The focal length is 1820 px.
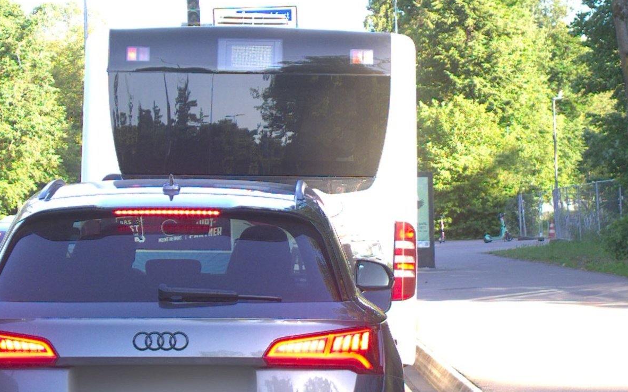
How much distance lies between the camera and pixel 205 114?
1324cm

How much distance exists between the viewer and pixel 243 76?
1332cm

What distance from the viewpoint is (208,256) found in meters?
6.68

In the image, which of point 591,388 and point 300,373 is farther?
point 591,388

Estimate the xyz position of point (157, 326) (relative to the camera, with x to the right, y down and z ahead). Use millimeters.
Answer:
(-568, 472, 6595)

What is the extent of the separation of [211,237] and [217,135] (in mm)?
6592

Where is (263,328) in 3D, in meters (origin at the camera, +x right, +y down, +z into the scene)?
(-0.19, 0.48, 6.68)

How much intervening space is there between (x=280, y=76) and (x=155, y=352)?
6935 millimetres

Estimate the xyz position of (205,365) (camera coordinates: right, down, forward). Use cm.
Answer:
(-39, 61, 653)

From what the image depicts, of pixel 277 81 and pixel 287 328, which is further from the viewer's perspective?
pixel 277 81

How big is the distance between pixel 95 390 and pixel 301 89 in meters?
7.18

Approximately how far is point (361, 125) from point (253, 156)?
819 mm

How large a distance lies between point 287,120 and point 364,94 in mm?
587

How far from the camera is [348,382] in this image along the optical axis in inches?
261

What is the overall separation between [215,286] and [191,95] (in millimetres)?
6403

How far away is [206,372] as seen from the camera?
21.4ft

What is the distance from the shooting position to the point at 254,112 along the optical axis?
13.4m

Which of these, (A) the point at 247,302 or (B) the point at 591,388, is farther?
(B) the point at 591,388

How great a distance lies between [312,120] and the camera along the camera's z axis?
13.3 m

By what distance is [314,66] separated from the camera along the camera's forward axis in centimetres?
1328

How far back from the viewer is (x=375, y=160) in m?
13.3
